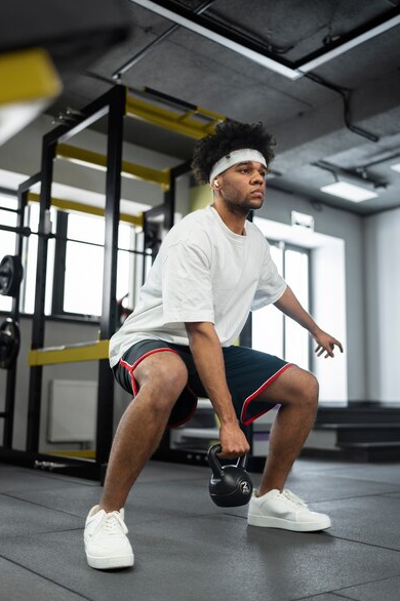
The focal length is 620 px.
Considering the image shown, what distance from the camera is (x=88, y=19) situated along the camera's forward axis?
464 mm

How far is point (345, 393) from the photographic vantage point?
7.27 metres

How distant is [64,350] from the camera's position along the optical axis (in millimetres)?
3487

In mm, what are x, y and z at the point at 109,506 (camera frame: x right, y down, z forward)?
(-218, 495, 1485)

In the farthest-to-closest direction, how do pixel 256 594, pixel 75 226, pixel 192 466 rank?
pixel 75 226
pixel 192 466
pixel 256 594

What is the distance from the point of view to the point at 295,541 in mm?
1720

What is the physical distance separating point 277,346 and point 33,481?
15.6ft

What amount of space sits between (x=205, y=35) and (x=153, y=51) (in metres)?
0.85

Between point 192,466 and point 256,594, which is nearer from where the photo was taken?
point 256,594

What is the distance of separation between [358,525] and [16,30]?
1.94m

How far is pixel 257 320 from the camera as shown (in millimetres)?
7460

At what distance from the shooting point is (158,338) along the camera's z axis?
1.71 m

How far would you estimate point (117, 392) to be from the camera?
16.4 feet

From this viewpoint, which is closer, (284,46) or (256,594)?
(256,594)

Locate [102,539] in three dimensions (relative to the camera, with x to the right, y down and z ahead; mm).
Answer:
(-226, 552, 1422)

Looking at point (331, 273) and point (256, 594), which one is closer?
point (256, 594)

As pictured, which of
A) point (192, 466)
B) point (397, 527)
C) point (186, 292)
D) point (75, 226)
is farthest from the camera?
point (75, 226)

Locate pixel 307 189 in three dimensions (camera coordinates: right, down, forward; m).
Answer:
(1.19, -1.24, 6.90)

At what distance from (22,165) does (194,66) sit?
59.6 inches

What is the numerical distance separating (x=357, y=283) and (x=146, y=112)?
15.4 feet

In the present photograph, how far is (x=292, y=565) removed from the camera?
1.45m

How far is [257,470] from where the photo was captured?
3.63 m

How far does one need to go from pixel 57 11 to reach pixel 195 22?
3.23m
